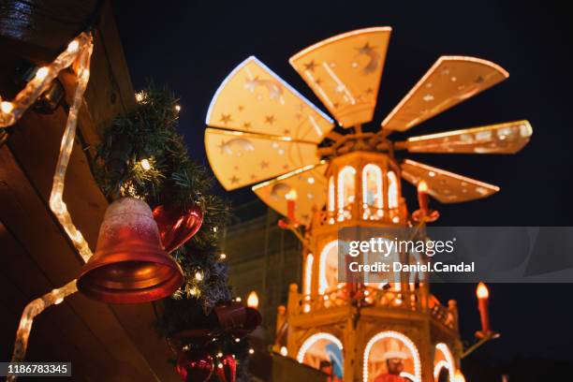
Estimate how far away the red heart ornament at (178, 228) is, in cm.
302.9
